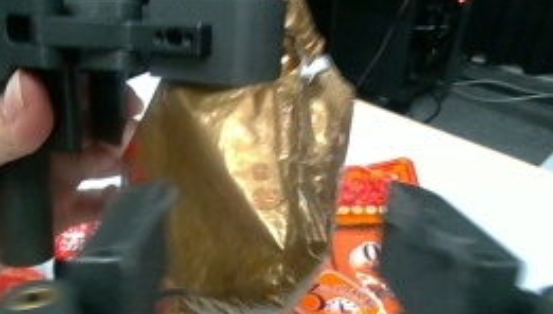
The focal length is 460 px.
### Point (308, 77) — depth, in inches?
About 5.0in from the camera.

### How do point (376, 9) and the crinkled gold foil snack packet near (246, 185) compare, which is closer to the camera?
It looks like the crinkled gold foil snack packet near (246, 185) is nearer.

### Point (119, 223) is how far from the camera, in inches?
It's 3.1in away.

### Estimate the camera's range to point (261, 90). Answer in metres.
0.126m.

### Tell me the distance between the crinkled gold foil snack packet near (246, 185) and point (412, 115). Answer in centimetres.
roughly 180.6cm

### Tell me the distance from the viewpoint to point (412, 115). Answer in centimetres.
It's roughly 183.9cm from the lens.

